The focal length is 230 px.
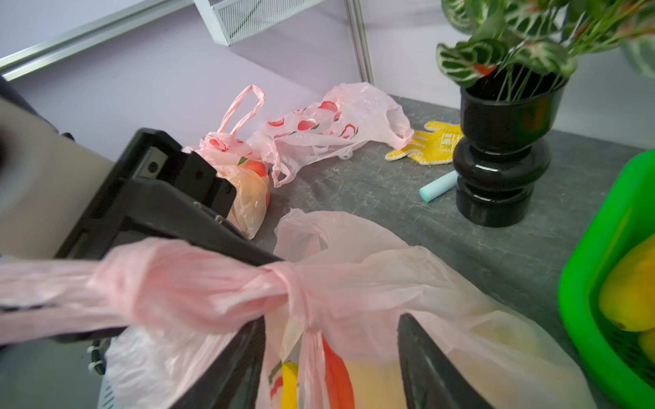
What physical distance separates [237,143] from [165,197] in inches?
16.06

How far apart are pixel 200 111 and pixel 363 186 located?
17.77 inches

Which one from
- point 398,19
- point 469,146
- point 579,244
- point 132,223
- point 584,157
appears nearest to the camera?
point 132,223

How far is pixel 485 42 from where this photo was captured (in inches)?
7.39

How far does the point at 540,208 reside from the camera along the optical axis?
1.074 ft

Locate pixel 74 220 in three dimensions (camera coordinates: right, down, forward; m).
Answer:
(-0.117, 0.009, 0.105)

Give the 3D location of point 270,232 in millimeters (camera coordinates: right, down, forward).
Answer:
(-122, 65, 479)

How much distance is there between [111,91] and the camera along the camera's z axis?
47.9 cm

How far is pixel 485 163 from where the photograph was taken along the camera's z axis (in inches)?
11.18

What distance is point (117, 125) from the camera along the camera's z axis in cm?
50.6

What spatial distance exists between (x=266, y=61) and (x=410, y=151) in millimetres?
447

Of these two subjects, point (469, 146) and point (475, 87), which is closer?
point (475, 87)

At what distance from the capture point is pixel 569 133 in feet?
1.31

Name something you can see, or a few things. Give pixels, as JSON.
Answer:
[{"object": "banana", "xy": [290, 382]}, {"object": "knot", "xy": [291, 279]}]

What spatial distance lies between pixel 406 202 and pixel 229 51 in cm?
53.9

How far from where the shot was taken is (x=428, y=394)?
0.07 m

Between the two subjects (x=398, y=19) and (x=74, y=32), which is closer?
(x=74, y=32)

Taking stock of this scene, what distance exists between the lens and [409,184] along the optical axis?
0.44m
